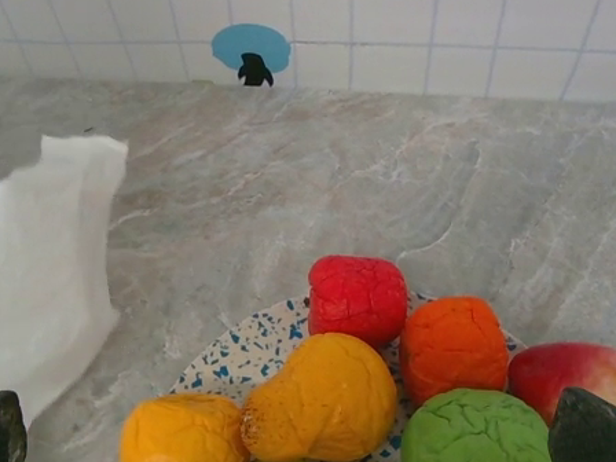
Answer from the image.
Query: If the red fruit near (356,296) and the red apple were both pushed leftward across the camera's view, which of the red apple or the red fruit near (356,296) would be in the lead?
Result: the red fruit
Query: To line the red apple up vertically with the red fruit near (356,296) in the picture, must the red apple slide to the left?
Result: yes
